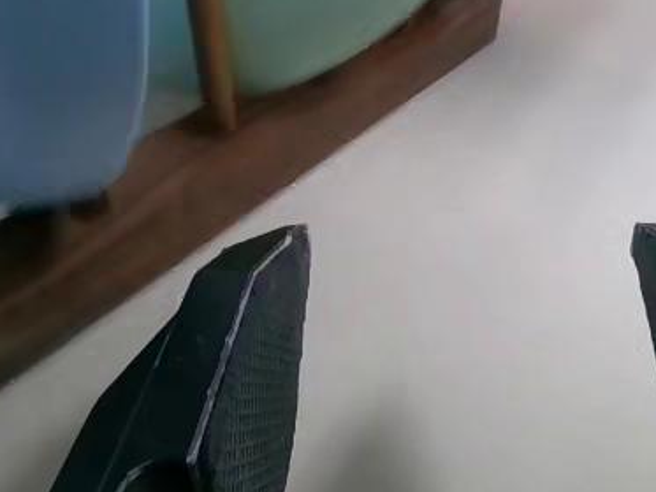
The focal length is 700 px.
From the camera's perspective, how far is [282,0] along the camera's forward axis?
15.4 cm

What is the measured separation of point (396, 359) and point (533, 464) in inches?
1.39

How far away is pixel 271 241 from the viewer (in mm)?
98

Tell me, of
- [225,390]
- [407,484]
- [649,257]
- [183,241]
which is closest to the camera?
[225,390]

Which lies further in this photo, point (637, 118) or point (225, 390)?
point (637, 118)

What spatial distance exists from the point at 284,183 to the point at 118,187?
45mm

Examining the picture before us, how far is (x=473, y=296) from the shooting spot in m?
0.162

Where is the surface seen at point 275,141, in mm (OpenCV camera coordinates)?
(-13, -27, 177)

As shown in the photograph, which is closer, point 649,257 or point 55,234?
point 649,257

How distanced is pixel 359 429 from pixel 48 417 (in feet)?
0.199

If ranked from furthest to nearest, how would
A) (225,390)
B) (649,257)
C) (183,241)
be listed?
(183,241) → (649,257) → (225,390)

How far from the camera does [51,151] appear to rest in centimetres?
11.5

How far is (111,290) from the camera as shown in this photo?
0.157m

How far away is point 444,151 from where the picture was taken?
20.2cm

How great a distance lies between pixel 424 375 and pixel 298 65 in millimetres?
82

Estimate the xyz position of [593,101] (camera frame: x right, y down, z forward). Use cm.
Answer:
(8.8, -4.8, 22.0)

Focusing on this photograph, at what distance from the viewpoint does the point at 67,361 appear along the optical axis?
6.06 inches

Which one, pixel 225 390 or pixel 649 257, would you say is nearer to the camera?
pixel 225 390

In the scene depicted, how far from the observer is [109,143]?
122 millimetres

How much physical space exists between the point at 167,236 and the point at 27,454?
5.1 cm

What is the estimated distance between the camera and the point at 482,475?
13.0 cm

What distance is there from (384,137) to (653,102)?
0.094 metres

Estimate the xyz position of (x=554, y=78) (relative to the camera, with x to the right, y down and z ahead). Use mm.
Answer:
(78, -58, 229)
